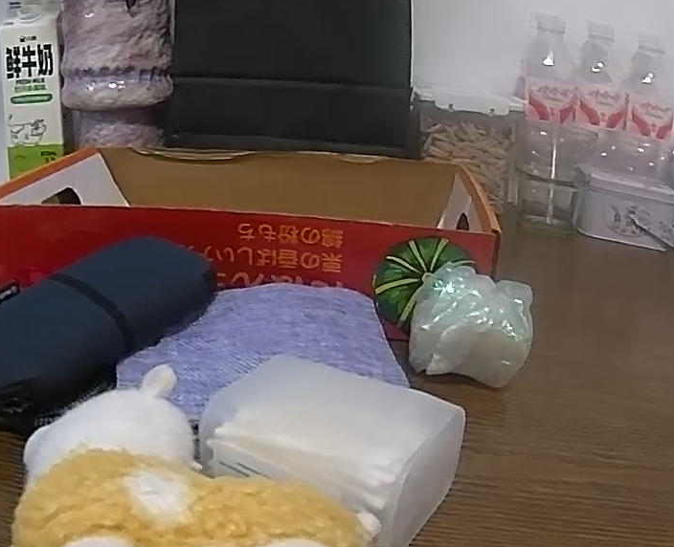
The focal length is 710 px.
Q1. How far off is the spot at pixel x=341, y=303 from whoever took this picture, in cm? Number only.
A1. 38.7

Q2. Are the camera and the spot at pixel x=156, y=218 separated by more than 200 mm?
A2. yes

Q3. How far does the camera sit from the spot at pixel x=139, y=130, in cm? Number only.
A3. 78.3

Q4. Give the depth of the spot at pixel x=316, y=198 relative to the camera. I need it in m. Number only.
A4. 0.624

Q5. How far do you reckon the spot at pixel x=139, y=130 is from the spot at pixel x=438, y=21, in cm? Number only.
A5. 37.0

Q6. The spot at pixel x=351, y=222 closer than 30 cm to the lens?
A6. no

